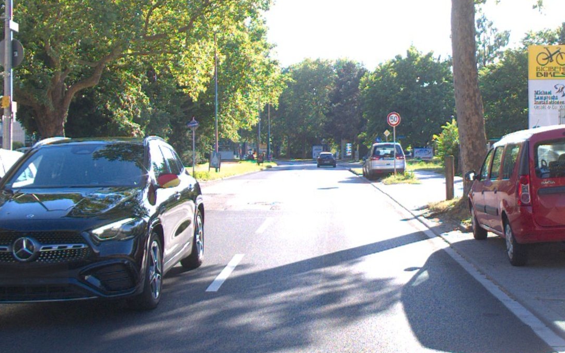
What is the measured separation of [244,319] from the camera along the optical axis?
7.39 metres

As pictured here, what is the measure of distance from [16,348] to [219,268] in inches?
151

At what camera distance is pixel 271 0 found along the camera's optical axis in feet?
143

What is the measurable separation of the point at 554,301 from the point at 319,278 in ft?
8.94

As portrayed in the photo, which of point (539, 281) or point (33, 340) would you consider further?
point (539, 281)

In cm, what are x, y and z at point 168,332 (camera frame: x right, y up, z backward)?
(-90, -119, -687)

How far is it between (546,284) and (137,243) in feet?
14.2

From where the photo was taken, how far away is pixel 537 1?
75.3ft

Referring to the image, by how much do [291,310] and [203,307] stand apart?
2.79ft

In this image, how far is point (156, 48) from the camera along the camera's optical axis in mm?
50674

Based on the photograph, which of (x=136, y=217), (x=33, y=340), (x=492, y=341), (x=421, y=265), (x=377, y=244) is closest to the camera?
(x=492, y=341)

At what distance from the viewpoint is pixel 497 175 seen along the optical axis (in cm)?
1177

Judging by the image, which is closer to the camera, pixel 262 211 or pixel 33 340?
pixel 33 340

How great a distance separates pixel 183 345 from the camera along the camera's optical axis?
653cm

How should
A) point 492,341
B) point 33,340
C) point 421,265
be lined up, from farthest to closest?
point 421,265 → point 33,340 → point 492,341

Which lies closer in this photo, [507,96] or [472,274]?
[472,274]

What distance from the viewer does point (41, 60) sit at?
146 ft

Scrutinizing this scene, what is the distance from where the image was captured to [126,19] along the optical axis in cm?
3918

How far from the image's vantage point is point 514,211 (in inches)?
402

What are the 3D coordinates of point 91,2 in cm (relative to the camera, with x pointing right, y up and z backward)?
(-840, 735, -3781)

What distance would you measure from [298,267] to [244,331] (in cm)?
367

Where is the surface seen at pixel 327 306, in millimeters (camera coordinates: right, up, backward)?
(432, -1168, -7966)

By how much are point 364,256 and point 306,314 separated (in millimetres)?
3967
